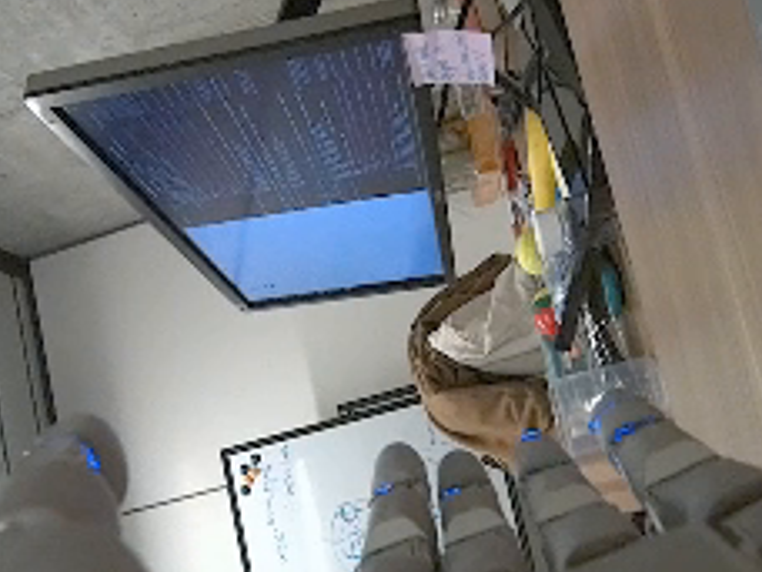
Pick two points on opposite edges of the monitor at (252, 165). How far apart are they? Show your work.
True size ≈ 35.9 cm
Endpoints: (117, 185), (434, 140)
Apparent size = sqrt((434 - 117)^2 + (185 - 140)^2) = 320 px
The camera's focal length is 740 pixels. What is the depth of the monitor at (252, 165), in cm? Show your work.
Depth = focal length * true size / apparent size = 740 * 35.9 / 320 = 83.0 cm
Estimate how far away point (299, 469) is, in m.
2.057
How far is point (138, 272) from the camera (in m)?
2.488
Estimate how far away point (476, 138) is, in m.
1.480
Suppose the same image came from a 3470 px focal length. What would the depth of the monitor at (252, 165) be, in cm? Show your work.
Depth = focal length * true size / apparent size = 3470 * 35.9 / 320 = 389.3 cm
